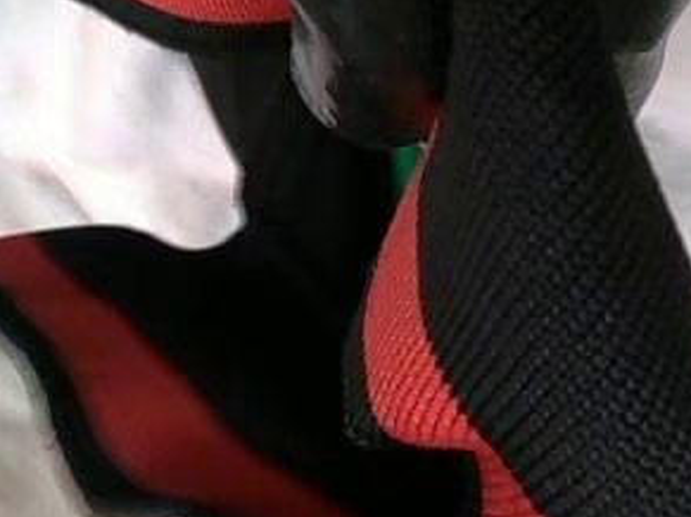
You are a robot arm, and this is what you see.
quick check: the point at (127,195) or the point at (601,311) closer to cam? the point at (601,311)
What distance is there between the point at (442,387) and the point at (601,311), in meters? about 0.012 metres
In the actual world, the point at (127,195) is how far from the point at (499,148), in meters? about 0.888 metres
What's the camera depth reading for the point at (473,345), in meters? about 0.061 metres
How distant is the point at (473,345) from the point at (561,100), in meters? about 0.017 metres
Can you tell if the point at (442,387) is more than 0.03 metres away from the camera? True or false? true
is the point at (492,399) closer than 0.1 metres to the camera
True or false? true
